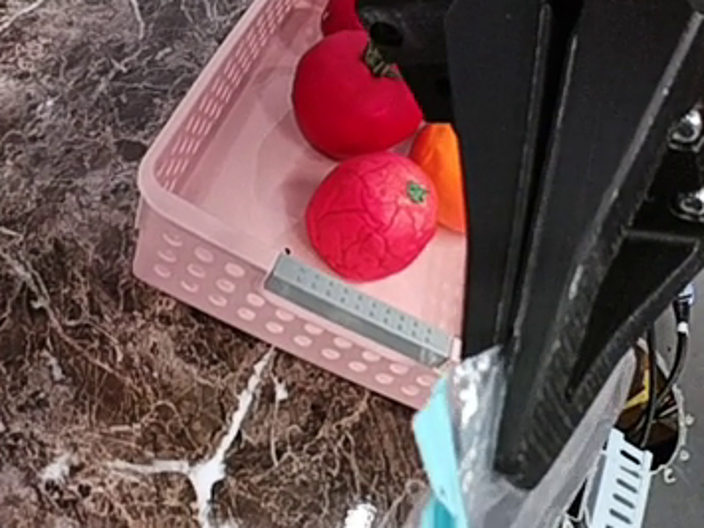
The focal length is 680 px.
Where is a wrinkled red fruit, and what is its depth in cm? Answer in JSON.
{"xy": [373, 211], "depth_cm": 32.3}
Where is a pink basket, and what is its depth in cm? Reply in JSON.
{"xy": [229, 177], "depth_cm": 36.1}
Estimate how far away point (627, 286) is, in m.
0.124
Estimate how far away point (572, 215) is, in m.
0.096
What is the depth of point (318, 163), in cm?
39.9
